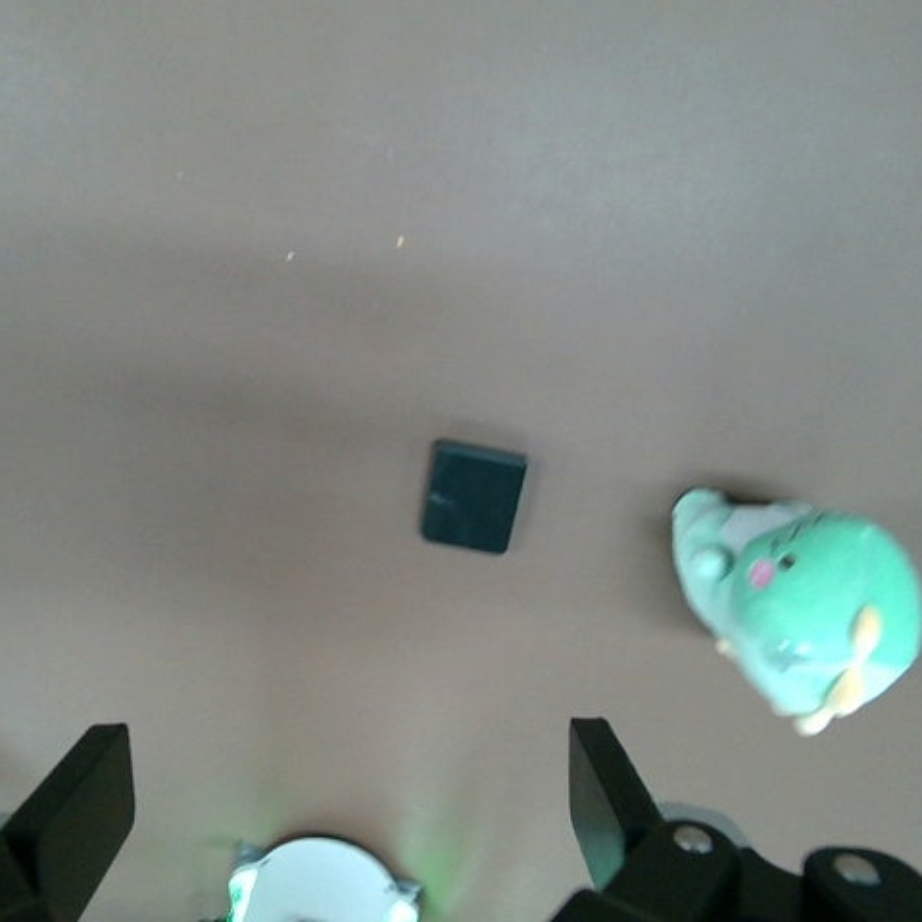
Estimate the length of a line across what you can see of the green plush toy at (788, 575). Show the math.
True span ≈ 18.1 cm
Edges: (709, 491), (891, 684)
Apparent span = √((891 − 709)² + (684 − 491)²) = 265 px
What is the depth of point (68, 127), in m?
0.538
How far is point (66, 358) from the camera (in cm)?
59.6
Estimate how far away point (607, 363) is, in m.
0.547
